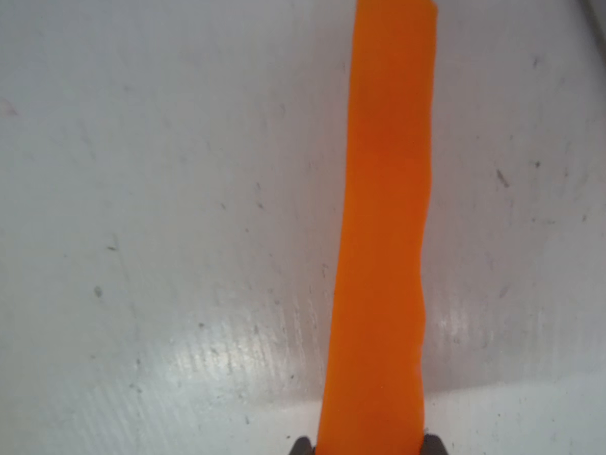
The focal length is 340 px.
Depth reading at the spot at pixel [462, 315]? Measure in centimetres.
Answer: 9.3
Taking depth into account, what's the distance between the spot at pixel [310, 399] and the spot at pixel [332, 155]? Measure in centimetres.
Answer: 6.7
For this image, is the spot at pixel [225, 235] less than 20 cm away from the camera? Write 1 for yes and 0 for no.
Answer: 1
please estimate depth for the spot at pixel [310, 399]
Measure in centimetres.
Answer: 10.1
